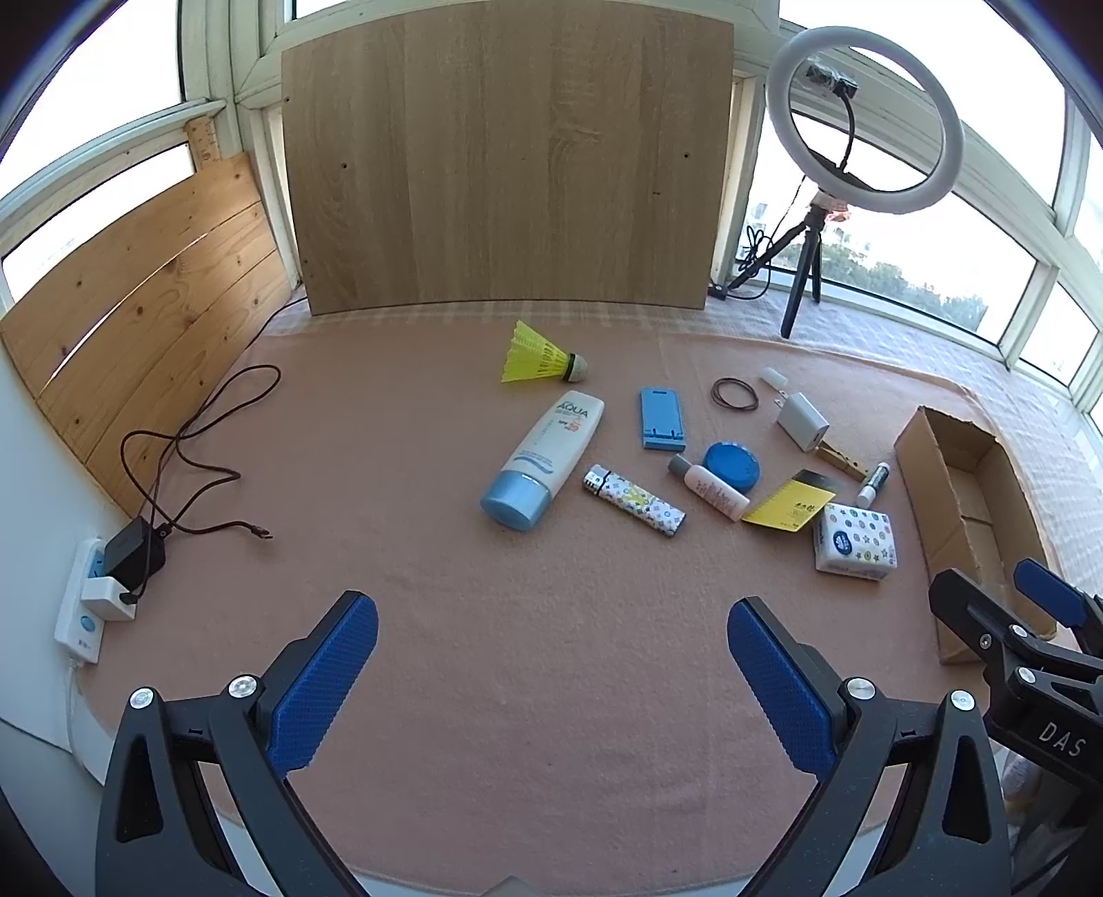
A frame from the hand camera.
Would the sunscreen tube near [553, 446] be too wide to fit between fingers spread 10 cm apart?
no

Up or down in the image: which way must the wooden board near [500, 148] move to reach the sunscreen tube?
down

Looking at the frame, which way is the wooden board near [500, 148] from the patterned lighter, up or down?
up

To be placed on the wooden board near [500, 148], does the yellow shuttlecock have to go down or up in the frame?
up

